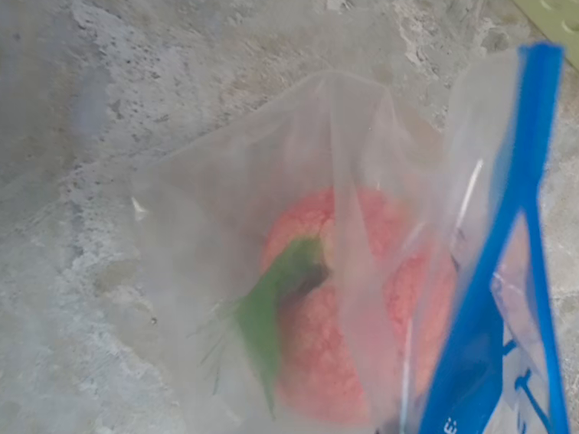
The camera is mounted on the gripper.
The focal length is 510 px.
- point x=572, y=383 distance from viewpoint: 24.3 centimetres
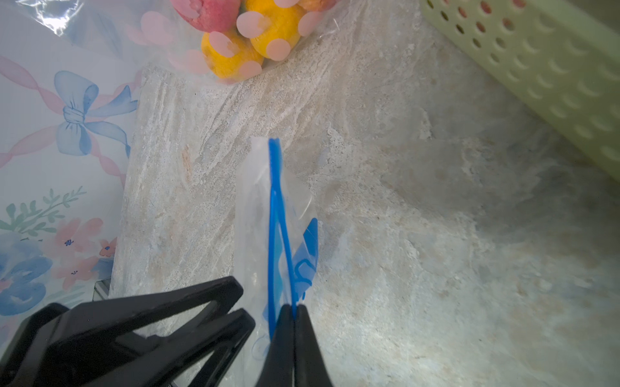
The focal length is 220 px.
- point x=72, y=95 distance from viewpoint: 40.6 centimetres
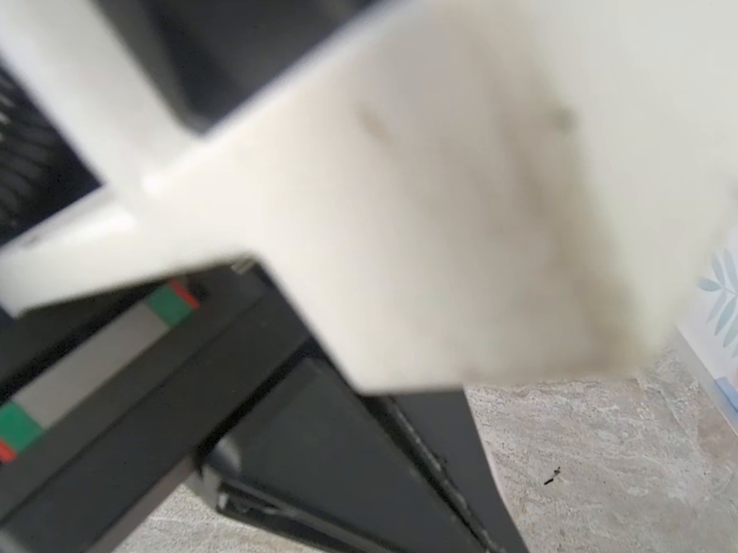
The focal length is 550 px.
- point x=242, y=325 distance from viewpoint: 9.1 centimetres
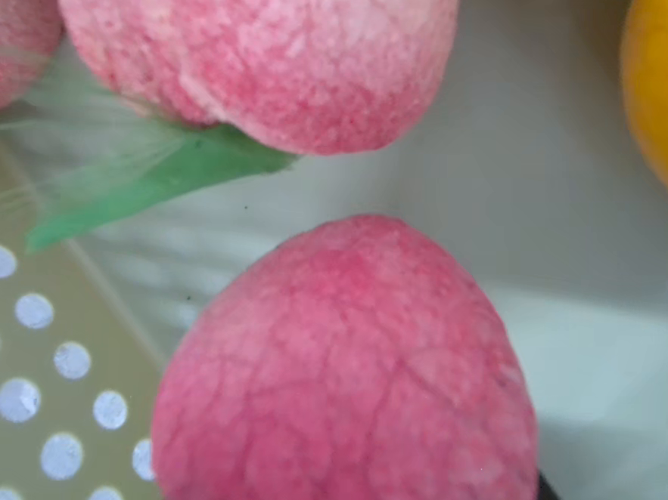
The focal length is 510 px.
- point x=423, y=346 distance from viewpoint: 6.8 centimetres
